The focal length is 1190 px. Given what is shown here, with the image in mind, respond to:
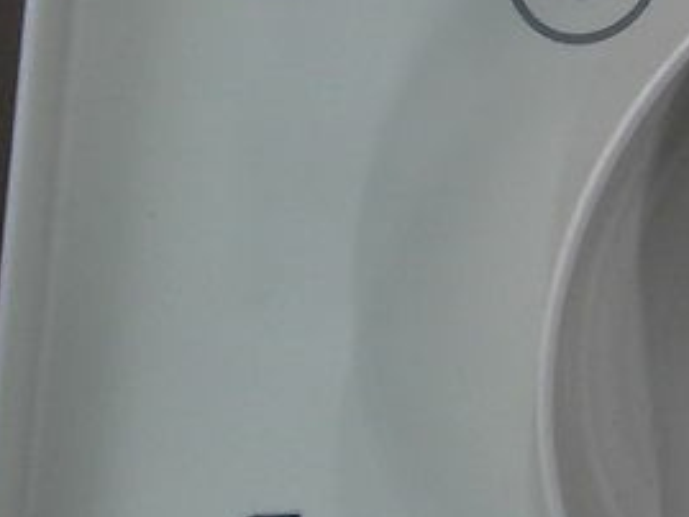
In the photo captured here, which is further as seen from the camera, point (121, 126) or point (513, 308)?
point (513, 308)

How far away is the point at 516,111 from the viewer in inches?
9.57

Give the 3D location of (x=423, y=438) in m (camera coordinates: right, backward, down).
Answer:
(0.017, -0.257, 0.038)

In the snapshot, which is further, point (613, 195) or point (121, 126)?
point (613, 195)

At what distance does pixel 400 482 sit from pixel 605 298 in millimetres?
59

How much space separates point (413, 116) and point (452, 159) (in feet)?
0.041

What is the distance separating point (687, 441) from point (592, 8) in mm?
102

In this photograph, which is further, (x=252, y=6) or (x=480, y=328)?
(x=480, y=328)

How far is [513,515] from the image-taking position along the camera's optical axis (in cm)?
26.6

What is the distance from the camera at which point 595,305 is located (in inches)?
10.14

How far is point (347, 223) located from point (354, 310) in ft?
0.060

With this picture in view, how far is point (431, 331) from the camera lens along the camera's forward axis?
0.251 m

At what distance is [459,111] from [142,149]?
2.49 inches

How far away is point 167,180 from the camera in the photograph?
23.2 centimetres

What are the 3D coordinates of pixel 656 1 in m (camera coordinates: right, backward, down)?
(0.066, -0.243, -0.054)

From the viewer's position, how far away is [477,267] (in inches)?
9.83

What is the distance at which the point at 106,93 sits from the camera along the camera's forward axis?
226 millimetres

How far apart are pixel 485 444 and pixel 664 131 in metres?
0.078

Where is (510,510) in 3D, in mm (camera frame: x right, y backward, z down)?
(37, -265, 55)

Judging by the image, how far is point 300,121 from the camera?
9.23 inches

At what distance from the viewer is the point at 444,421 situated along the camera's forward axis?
0.842 ft
